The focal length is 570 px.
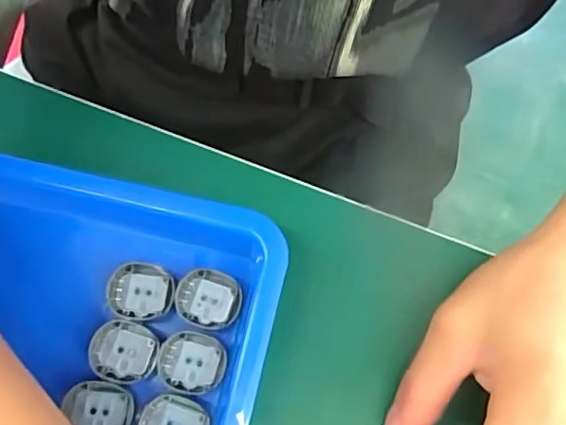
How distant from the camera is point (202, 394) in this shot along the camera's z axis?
0.798 feet

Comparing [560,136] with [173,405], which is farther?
[560,136]

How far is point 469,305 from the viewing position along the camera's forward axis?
0.22 m

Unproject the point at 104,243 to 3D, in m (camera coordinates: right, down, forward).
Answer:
(-0.079, 0.014, 0.260)

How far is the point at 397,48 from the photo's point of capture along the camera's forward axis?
268mm

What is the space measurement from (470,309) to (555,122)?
3.268ft

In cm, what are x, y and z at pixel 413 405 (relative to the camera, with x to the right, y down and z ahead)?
(5.3, 7.8, 22.6)

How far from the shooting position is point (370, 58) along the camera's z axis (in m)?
0.28

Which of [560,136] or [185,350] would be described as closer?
[185,350]

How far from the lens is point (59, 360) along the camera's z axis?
0.24 meters

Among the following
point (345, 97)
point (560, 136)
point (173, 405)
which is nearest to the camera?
point (173, 405)

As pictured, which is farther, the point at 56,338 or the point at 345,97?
the point at 345,97

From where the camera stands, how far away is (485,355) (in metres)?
0.21

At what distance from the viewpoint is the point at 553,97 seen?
109.3cm

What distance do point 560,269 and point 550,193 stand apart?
901mm

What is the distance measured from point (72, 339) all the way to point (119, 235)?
0.05 m

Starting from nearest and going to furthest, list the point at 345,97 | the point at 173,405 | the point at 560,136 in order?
1. the point at 173,405
2. the point at 345,97
3. the point at 560,136

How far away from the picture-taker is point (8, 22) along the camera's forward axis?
1228 mm

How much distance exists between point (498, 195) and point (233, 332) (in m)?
0.90

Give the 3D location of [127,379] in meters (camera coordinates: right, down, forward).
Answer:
(-0.066, 0.072, 0.247)

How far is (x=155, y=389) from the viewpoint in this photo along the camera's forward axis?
0.802 feet

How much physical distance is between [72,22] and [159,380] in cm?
27.2

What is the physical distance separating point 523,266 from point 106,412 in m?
0.18
